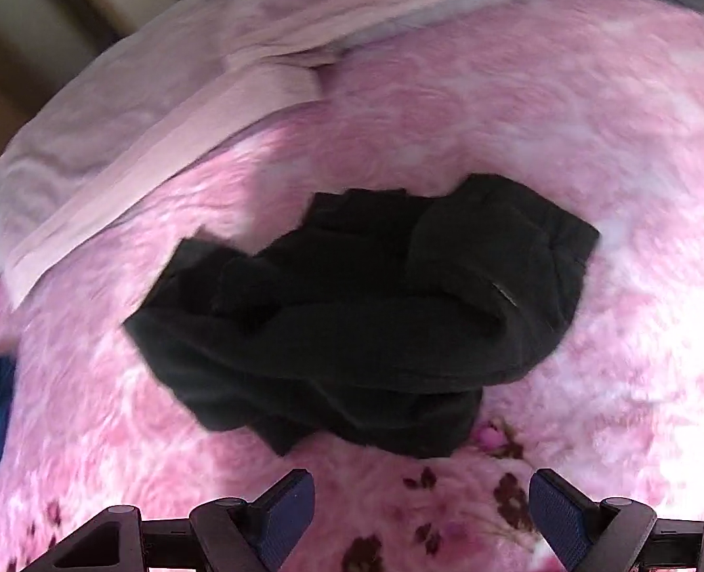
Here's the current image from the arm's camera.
Of pixel [383, 555] and pixel [120, 346], the one farther from the camera is pixel [120, 346].
The nearer to the camera, of pixel [687, 62] and pixel [301, 34], is pixel [687, 62].
The depth of pixel [345, 32] is 742mm.
In camera coordinates, pixel [535, 13] has a depth of 710mm.
Pixel [613, 405] sits 369mm from the camera.
A string stretched from pixel [120, 346] to pixel [535, 13] would measure 856mm.
Measured point to point, pixel [687, 62] and pixel [301, 34] are 590mm apart.
